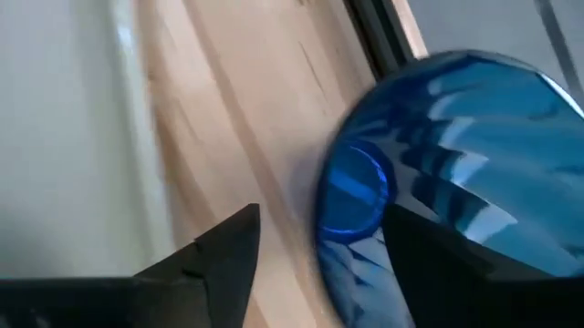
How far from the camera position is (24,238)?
14.0 cm

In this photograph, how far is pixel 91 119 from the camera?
14.4 centimetres

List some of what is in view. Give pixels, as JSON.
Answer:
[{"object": "dark blue cup", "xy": [455, 137]}]

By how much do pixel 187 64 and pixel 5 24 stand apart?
0.082 metres

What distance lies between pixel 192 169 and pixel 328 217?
77 mm

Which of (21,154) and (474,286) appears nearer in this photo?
(474,286)

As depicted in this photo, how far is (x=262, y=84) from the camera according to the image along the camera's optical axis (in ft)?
0.525

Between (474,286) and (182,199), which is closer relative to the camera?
(474,286)

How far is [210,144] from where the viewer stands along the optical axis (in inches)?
6.11

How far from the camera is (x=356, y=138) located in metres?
0.161

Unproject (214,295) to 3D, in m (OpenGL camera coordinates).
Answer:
(-0.017, -0.028, -0.061)

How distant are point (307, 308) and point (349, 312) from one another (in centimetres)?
2.4

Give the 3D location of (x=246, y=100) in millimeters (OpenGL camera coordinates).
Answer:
(-27, 34, -159)

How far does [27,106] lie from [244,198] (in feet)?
0.367

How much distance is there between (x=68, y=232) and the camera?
0.469 ft

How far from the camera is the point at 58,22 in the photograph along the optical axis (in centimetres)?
14.1

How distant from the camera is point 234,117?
0.158 meters
